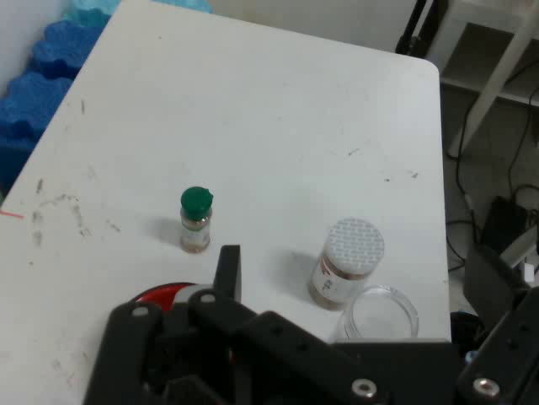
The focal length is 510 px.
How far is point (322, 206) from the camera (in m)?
0.74
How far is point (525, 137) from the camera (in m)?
1.69
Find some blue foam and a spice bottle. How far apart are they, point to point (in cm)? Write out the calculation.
Blue foam: at (59, 56), depth ~ 91.2 cm
Spice bottle: at (197, 198), depth ~ 59.5 cm
Offset in the image plane ~ 38.4 cm
Depth offset = 91.2 - 59.5 = 31.7 cm
Total distance = sqrt(offset in the image plane**2 + depth offset**2) = sqrt(38.4**2 + 31.7**2) = 49.8 cm
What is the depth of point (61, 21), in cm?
96.3
